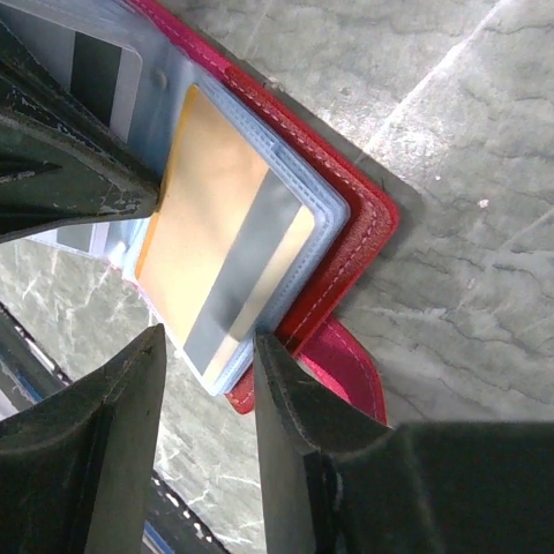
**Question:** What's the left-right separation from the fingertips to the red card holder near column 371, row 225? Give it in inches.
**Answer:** 1.5 inches right.

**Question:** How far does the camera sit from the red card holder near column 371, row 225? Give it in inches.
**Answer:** About 4.5 inches.

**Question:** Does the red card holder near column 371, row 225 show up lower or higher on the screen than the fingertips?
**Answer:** Higher.

